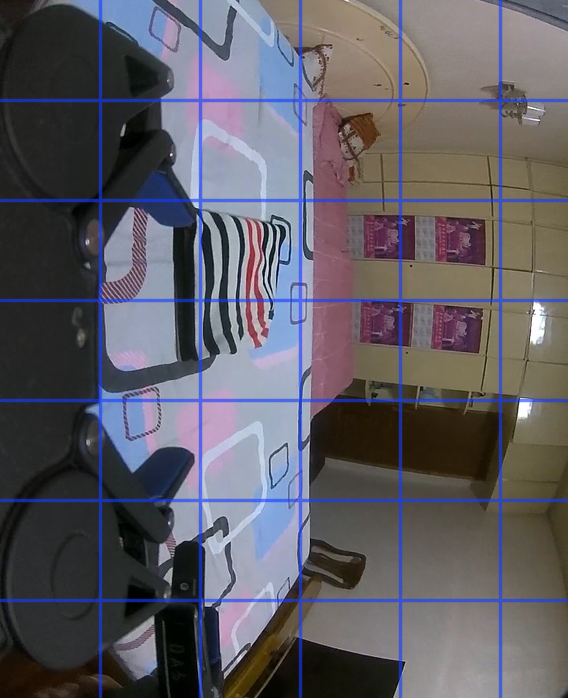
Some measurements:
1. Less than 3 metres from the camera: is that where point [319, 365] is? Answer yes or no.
yes
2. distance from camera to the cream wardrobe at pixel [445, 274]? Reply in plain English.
The cream wardrobe at pixel [445, 274] sits 2.7 metres from the camera.
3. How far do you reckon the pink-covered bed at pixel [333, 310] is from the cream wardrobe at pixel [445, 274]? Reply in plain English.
The direct distance between the pink-covered bed at pixel [333, 310] and the cream wardrobe at pixel [445, 274] works out to 1.4 metres.
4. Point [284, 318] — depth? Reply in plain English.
Point [284, 318] is at a depth of 0.8 metres.
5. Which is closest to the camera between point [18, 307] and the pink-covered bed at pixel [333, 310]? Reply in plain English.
Comparing point [18, 307] with the pink-covered bed at pixel [333, 310], the nearer to the camera is point [18, 307].
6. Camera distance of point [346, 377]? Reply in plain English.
The scene depth at point [346, 377] is 2.6 metres.
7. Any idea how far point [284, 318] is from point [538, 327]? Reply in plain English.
The distance of point [284, 318] from point [538, 327] is about 2.8 metres.
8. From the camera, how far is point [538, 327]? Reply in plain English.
From the lens, point [538, 327] is about 2.4 metres away.
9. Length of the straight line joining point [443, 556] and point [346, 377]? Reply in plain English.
A string stretched from point [443, 556] to point [346, 377] would measure 2.0 metres.
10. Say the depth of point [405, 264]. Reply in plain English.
In this image, the depth of point [405, 264] is roughly 2.8 metres.
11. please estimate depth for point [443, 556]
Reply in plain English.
As far as I can tell, point [443, 556] is 2.4 metres from the camera.
